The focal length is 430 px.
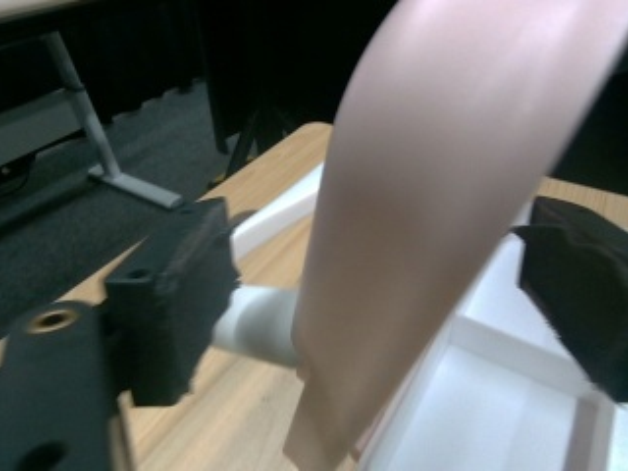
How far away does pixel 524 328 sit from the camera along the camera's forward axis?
22.7cm

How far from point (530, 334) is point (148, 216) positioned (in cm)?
156.9

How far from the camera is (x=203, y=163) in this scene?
1.88 meters

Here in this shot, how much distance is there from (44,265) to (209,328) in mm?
1608

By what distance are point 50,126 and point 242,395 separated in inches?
64.33

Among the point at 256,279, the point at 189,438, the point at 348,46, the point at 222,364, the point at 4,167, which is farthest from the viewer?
the point at 4,167

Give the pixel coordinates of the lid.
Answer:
[444,165]

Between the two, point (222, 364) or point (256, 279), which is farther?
point (256, 279)

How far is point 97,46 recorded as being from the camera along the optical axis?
6.773 feet

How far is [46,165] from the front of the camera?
1.96 metres

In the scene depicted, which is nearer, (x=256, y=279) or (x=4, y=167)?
(x=256, y=279)

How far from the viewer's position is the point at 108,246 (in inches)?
59.34

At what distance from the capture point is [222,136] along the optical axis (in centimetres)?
153.6

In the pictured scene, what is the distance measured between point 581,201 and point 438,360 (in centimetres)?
36.9

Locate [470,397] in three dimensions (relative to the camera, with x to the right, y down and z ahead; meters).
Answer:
(0.074, 0.076, 0.194)

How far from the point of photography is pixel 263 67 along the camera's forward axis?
55.28 inches

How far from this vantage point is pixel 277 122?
1.56 metres

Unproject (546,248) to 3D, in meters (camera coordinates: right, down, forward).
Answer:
(0.051, 0.003, 0.089)
